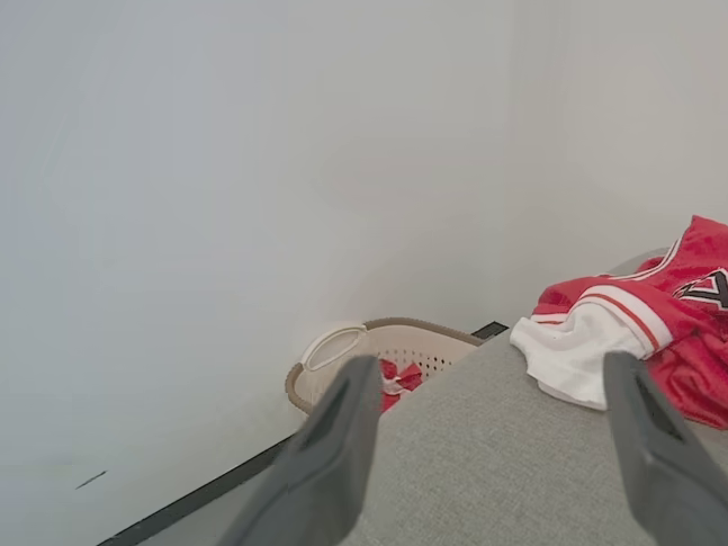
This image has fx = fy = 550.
Roughly how far is the spot at (431,301) from the spot at (218,458) in the actual scene?
38.8 cm
Would you say the spot at (431,301) is behind the spot at (613,90), depth-wise, from the camera's view? Yes or no?
yes
How far off is the spot at (272,6) from whoever took this picture?
63.6 cm
How do the spot at (218,458) and the spot at (281,537) compare, which is closer to the camera?
the spot at (281,537)
distance from the spot at (613,90) to the spot at (526,369)?
51.9 cm
Depth estimate for the spot at (526,369), please.
36.2 cm
Give me the depth of the spot at (630,243).
76.3 cm
